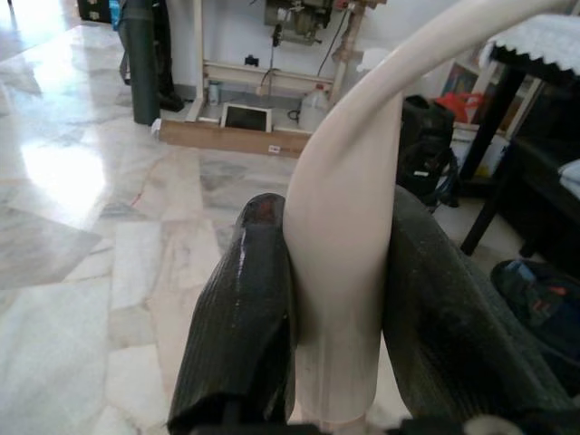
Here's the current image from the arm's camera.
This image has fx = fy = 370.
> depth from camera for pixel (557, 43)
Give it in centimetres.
around 102.3 centimetres
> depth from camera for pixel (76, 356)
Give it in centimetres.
around 80.0 centimetres
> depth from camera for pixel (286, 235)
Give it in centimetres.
around 7.2 centimetres
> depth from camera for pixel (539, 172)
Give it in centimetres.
around 102.7 centimetres
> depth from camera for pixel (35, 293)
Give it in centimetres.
around 90.7 centimetres
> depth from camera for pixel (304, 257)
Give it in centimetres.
around 6.9 centimetres
